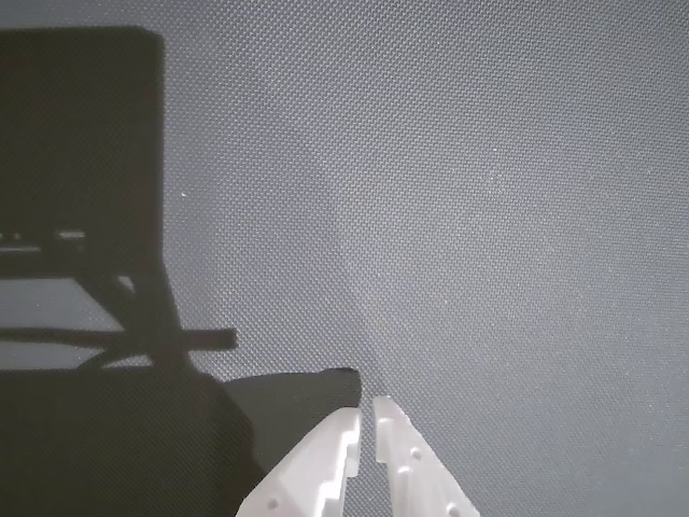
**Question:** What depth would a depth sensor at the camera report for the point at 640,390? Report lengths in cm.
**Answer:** 12.4

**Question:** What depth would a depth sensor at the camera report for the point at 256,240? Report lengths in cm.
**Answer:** 10.4

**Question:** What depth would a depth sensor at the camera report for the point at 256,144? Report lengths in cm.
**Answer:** 10.1

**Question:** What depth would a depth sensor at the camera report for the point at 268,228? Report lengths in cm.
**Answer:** 10.4

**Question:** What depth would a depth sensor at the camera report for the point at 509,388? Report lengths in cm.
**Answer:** 11.9

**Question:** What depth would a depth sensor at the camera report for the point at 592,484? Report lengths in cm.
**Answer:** 12.6

